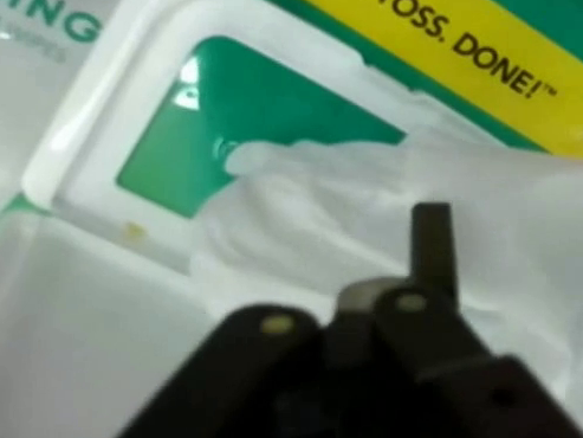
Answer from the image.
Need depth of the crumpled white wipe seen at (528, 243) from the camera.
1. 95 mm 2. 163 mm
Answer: 2. 163 mm
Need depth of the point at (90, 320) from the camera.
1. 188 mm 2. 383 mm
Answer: 1. 188 mm
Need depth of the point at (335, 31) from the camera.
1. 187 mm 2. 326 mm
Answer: 1. 187 mm
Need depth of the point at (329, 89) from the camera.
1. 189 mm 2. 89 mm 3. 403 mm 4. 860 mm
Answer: 1. 189 mm
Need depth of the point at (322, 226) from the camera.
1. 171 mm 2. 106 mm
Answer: 1. 171 mm
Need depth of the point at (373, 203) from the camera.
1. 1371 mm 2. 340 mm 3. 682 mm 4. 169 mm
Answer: 4. 169 mm
